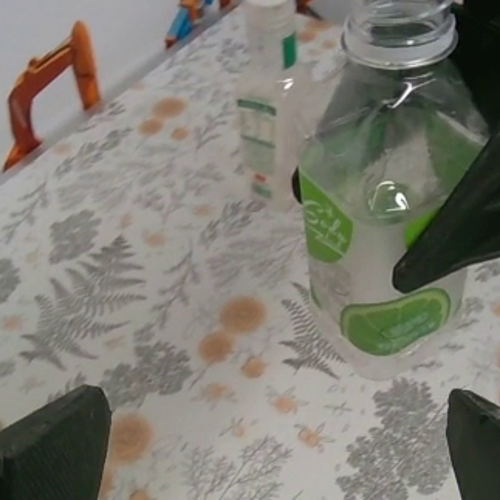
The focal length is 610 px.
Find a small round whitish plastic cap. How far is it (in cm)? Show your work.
Pixel: (270, 0)
Edge pixels: (243, 7), (294, 7)
Span in the image = 294 - 243 = 51 px
True span: about 4.0 cm
Distance from the camera = focal length * true span / span in the image = 610 * 4.0 / 51 = 47.8 cm
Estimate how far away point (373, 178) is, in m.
0.19
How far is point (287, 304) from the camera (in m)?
0.54
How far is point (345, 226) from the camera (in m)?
0.21
